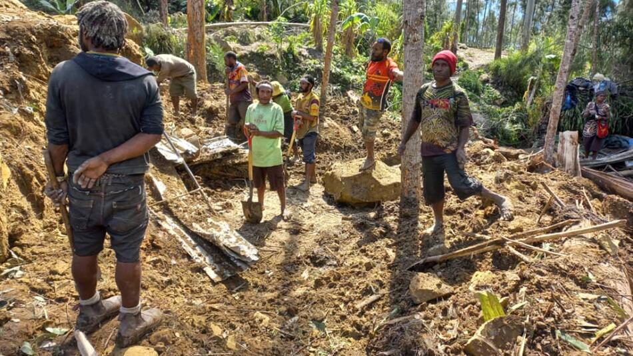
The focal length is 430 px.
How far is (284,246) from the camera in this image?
5.14 meters

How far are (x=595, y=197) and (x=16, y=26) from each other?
7817 millimetres

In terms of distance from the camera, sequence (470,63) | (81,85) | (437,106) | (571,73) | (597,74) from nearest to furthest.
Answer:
(81,85), (437,106), (597,74), (571,73), (470,63)

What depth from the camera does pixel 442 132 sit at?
163 inches

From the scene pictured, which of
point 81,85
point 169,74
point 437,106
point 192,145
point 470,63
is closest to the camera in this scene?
point 81,85

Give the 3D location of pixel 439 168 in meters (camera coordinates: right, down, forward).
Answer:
(1.23, -0.10, 4.31)

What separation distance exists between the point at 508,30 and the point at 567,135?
60295 mm

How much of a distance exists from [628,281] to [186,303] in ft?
11.6

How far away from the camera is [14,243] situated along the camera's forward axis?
11.5 feet

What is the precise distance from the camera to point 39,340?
2.68 meters

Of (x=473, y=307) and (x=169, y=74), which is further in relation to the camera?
(x=169, y=74)

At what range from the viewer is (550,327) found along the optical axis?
2.88 metres

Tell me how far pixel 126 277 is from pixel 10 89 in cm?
344

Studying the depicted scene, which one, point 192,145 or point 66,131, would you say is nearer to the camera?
point 66,131

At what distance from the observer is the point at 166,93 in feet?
28.4

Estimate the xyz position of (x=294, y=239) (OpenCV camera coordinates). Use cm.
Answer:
(-27, 76, 534)

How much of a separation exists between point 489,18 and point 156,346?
58.3 metres

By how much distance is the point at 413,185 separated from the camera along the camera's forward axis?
18.1ft

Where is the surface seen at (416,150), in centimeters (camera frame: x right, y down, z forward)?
(126, -35, 541)

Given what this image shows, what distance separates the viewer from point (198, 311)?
3.45m

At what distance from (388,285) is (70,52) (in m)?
5.24

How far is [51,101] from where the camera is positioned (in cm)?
239

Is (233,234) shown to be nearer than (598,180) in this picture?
Yes
